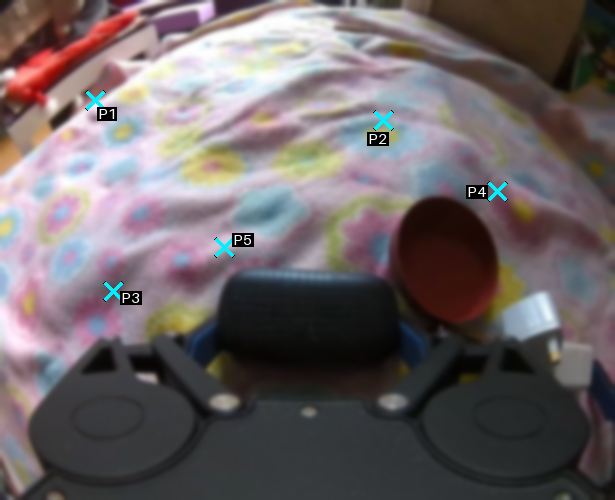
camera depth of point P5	0.17m
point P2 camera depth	0.23m
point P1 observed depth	0.43m
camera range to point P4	0.18m
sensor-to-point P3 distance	0.15m
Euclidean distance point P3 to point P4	0.28m
